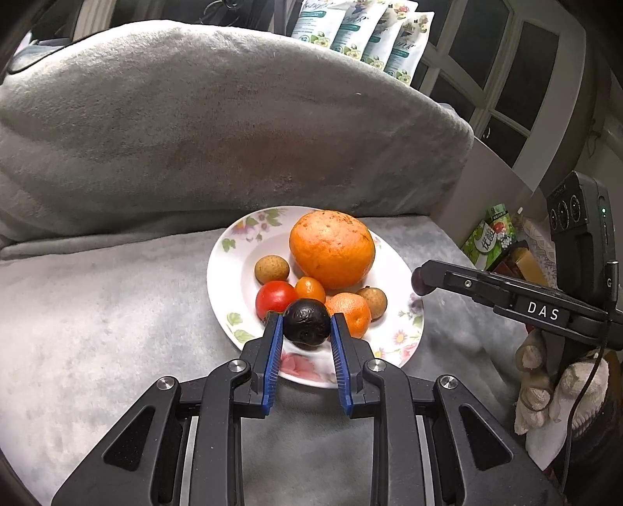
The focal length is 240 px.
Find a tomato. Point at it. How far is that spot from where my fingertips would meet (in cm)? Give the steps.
Where the fingertips would meet: at (306, 321), depth ~ 13.1 cm
Tomato: at (275, 296), depth ~ 16.2 cm
Forward = object depth - fingertip depth = 16.2 - 13.1 = 3.1 cm
Right of the fingertips ~ -2.1 cm
Down from the fingertips ~ -0.9 cm
Distance = sqrt(forward**2 + right**2 + down**2) = sqrt(3.1**2 + (-2.1)**2 + (-0.9)**2) = 3.9 cm
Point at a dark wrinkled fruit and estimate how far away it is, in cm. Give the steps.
Location: (306, 317)
Edge pixels: (306, 298), (306, 346)
Apparent size = 346 - 298 = 48 px
Real size ~ 2.6 cm
Depth = focal length * real size / apparent size = 240 * 2.6 / 48 = 13.0 cm
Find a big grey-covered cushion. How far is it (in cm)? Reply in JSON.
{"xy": [165, 127], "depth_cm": 13.3}
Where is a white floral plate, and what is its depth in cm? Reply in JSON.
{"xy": [263, 232], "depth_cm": 21.7}
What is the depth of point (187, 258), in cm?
19.7
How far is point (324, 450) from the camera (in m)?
0.12
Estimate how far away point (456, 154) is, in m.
0.31
